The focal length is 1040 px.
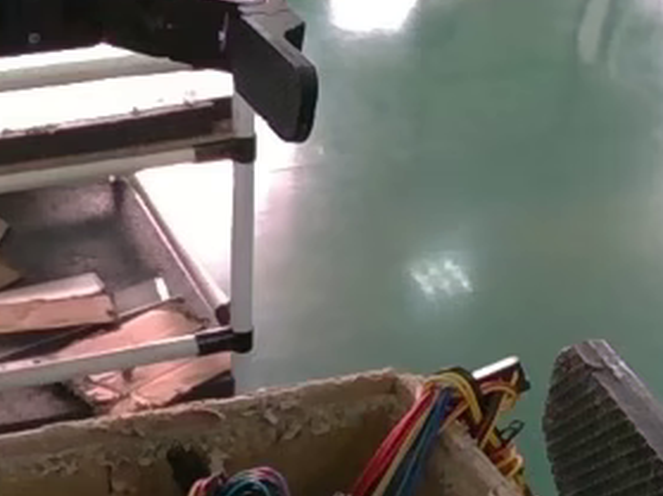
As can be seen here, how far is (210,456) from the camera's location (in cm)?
46.9

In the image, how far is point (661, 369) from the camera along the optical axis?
7.222 ft

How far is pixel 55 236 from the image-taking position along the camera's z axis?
65.07 inches

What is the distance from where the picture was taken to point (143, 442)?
46.0cm

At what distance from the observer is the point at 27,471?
0.44 metres

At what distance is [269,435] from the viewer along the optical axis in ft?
1.59

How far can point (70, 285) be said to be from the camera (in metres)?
1.51

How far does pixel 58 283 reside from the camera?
151.6cm

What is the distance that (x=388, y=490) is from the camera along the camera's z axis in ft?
1.50
